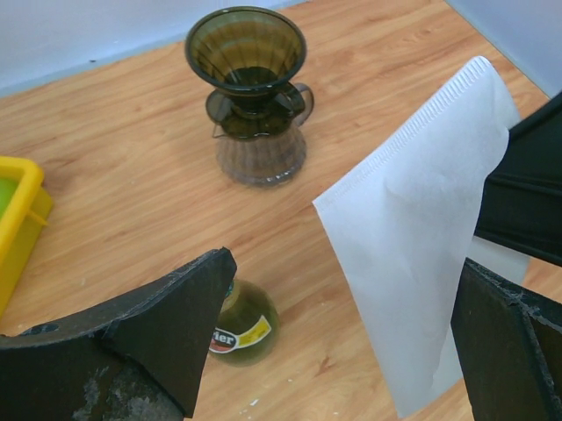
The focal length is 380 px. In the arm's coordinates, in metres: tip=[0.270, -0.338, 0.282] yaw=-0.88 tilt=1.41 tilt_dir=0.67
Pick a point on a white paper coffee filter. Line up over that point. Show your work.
White paper coffee filter: at (414, 237)
Spot straight below the gripper: (311, 361)
Offset right in the image ≈ 0.034 m
Offset up in the image ≈ 0.012 m
Image right, in the arm's axes = (cos(yaw), sin(yaw)) = (cos(-0.88), sin(-0.88)) = (0.637, -0.771)
Image up, in the arm's axes = (-sin(yaw), cos(yaw)) = (0.771, 0.637)
Move = offset right × image right + offset up × image up = 0.034 × (0.637, -0.771) + 0.012 × (0.771, 0.637) = (0.031, -0.019) m
Goal = tip + move = (0.270, -0.338) + (0.031, -0.019) = (0.301, -0.357) m
Length of the move = √(0.031² + (-0.019)²) = 0.036 m
Lined up before the move (within 0.02 m)? 0.036 ≥ 0.02, so no
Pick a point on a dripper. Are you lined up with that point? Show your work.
Dripper: at (246, 48)
Spot straight below the gripper: (311, 361)
Offset right in the image ≈ -0.079 m
Offset up in the image ≈ 0.268 m
Image right, in the arm's axes = (cos(yaw), sin(yaw)) = (cos(-0.88), sin(-0.88)) = (0.637, -0.771)
Image up, in the arm's axes = (-sin(yaw), cos(yaw)) = (0.771, 0.637)
Move = offset right × image right + offset up × image up = -0.079 × (0.637, -0.771) + 0.268 × (0.771, 0.637) = (0.156, 0.232) m
Goal = tip + move = (0.270, -0.338) + (0.156, 0.232) = (0.426, -0.106) m
Length of the move = √(0.156² + 0.232²) = 0.280 m
Lined up (within 0.02 m)? 0.280 ≥ 0.02, so no
